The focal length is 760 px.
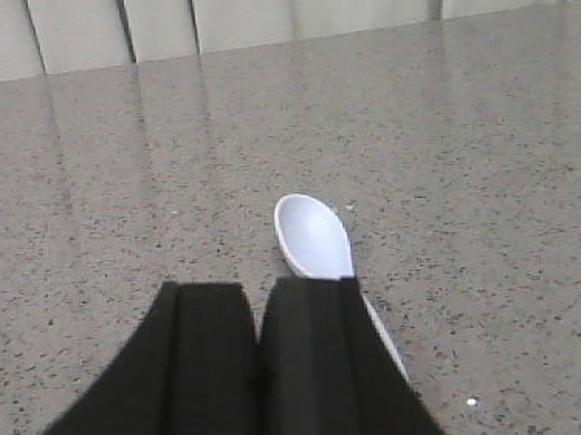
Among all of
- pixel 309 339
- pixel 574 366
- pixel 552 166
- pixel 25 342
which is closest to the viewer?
pixel 309 339

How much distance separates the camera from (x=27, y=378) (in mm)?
315

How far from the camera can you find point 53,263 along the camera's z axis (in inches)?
15.41

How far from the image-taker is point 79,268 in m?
0.386

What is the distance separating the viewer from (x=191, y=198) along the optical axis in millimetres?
442

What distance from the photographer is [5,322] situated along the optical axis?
350 mm

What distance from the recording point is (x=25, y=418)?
294mm

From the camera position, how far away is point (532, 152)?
1.484 ft

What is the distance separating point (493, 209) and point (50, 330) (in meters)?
0.223

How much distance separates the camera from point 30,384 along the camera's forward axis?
0.312 meters

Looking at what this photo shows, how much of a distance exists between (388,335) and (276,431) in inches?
8.91

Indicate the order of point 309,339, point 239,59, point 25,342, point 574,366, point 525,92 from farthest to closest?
point 239,59 > point 525,92 > point 25,342 > point 574,366 > point 309,339

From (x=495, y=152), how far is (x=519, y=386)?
0.200 meters

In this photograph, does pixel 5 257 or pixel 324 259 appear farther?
pixel 5 257

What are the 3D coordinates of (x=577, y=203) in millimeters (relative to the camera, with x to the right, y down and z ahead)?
(144, -8, 398)

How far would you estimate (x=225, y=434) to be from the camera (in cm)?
8.1

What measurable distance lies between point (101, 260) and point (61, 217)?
0.063 metres

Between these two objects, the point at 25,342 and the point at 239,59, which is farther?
the point at 239,59

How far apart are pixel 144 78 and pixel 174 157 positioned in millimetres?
182

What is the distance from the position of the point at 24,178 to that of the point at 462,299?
0.296 meters

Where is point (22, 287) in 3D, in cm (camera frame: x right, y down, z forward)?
(-13.1, 3.4, 37.6)

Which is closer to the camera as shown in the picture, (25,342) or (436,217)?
(25,342)

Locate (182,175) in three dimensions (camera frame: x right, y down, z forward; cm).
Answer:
(-6.7, -2.6, 47.2)
